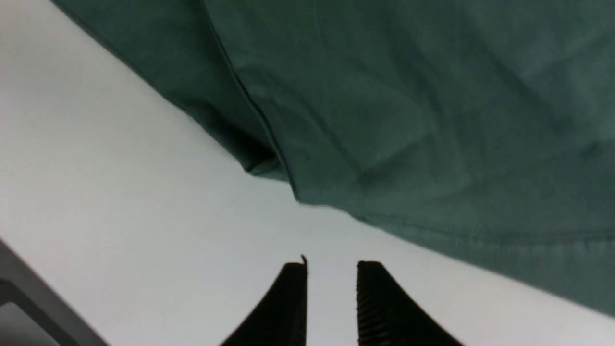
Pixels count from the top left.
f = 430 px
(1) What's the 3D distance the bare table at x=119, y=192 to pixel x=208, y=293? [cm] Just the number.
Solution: 7.2
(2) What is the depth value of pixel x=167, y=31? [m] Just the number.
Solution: 0.224
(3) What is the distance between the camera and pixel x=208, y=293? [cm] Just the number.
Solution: 22.9
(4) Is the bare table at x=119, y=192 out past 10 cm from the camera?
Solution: yes
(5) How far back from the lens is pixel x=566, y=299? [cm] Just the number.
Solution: 21.2
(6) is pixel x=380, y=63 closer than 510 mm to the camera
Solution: yes
